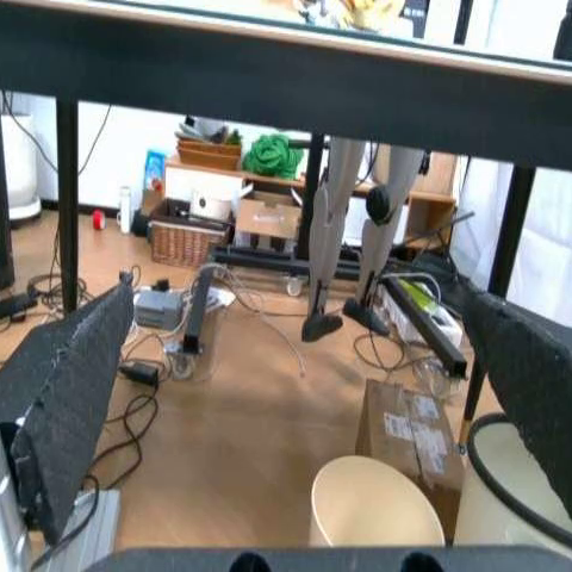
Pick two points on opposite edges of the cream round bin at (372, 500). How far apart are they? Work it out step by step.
Actual size ≈ 21.4 cm
Edges: (311, 501), (426, 500)
Size in the image = √((426 - 311)² + (501 - 500)²) = 115 px
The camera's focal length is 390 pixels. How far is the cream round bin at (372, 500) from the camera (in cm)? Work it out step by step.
Depth = focal length × actual size / size in the image = 390 × 21.4 / 115 = 72.6 cm
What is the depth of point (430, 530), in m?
0.680
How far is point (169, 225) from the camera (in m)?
2.136
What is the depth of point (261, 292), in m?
2.064
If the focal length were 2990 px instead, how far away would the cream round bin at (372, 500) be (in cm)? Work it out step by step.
Depth = focal length × actual size / size in the image = 2990 × 21.4 / 115 = 556.4 cm
